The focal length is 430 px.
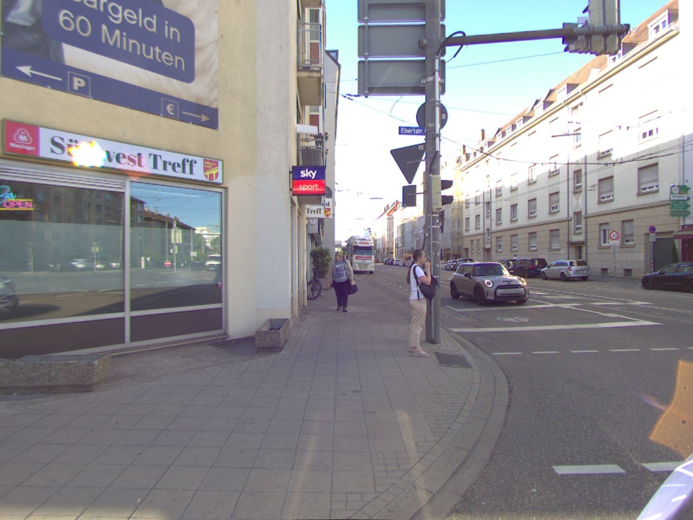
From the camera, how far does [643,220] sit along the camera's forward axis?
2817cm

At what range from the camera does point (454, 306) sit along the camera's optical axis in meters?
14.5

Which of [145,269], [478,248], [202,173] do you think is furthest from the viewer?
[478,248]

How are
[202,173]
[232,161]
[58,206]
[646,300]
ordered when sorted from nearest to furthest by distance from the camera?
[202,173], [232,161], [58,206], [646,300]

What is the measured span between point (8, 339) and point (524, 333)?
8.79 metres

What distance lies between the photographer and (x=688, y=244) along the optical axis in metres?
24.7

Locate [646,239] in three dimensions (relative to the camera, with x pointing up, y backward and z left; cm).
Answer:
(126, -2785, -1940)

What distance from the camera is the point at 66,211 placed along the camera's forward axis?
33.5 ft

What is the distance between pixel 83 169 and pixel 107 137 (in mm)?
546

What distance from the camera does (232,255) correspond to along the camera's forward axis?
25.2 ft

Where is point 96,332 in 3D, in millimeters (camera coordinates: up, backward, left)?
(-994, -6121, 3556)

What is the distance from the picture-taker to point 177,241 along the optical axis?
7.06 meters

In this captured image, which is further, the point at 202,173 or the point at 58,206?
the point at 58,206

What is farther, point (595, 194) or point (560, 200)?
point (560, 200)

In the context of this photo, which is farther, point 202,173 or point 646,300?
point 646,300

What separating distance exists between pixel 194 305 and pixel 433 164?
4826 millimetres

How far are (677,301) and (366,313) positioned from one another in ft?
33.6

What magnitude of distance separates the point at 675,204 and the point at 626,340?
21.7m

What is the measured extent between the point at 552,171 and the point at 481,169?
41.1 feet

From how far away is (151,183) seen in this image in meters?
6.73

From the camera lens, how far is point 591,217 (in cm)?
3364

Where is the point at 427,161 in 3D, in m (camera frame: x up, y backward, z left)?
(1.74, -7.93, -1.50)

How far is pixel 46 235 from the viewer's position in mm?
5699
